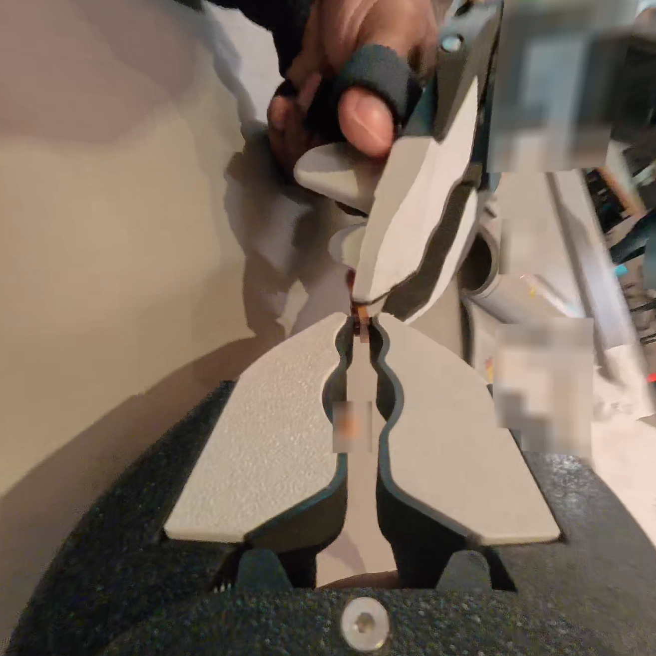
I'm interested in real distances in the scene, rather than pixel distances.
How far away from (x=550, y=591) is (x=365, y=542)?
5.31 inches

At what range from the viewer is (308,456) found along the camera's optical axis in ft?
0.249

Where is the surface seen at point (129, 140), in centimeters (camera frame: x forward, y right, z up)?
(18.3, -8.2, 7.8)

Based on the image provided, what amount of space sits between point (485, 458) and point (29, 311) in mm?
141

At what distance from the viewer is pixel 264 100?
248 mm

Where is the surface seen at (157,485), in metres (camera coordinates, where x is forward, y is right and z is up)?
(0.072, -0.029, -0.028)

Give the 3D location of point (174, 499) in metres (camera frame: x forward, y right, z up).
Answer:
(0.070, -0.025, -0.029)

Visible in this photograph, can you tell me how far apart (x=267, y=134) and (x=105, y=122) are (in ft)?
0.286

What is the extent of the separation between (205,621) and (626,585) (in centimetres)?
5.8

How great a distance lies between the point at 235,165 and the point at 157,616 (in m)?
0.203

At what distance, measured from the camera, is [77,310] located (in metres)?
0.145

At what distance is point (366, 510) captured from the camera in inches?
7.08

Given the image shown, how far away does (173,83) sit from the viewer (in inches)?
8.30

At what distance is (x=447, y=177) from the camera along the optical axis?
0.143 m

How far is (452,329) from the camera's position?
0.280 metres

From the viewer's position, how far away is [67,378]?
5.31 inches

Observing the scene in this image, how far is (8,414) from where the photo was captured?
0.405 feet
